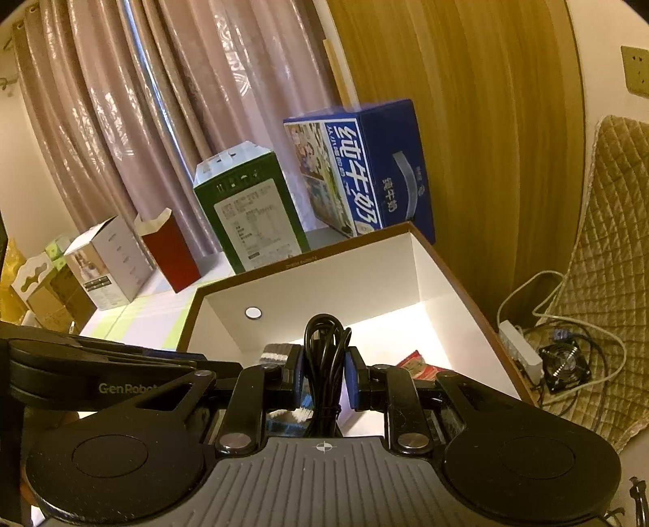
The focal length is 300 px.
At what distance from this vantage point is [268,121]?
3.849 ft

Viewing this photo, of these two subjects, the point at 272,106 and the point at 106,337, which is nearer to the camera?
the point at 106,337

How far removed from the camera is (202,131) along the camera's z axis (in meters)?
1.209

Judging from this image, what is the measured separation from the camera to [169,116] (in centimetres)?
113.8

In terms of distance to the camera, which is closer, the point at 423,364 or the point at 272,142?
the point at 423,364

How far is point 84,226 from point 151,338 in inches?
67.82

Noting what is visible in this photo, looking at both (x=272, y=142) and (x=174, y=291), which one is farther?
(x=272, y=142)

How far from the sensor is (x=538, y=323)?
2.082ft

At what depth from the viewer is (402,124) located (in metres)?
0.341

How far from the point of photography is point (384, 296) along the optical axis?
354mm

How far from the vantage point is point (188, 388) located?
0.259 feet

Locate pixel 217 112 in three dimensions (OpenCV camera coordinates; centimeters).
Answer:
(-48.2, -76.2, 116.7)

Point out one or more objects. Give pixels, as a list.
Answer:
- black cable (325,365)

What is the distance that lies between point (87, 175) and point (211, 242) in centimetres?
95.9

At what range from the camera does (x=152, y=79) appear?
1020mm

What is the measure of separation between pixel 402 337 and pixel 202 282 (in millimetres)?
423

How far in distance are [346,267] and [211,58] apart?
51.09 inches

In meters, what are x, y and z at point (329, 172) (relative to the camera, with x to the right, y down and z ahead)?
(0.009, -0.174, 0.467)
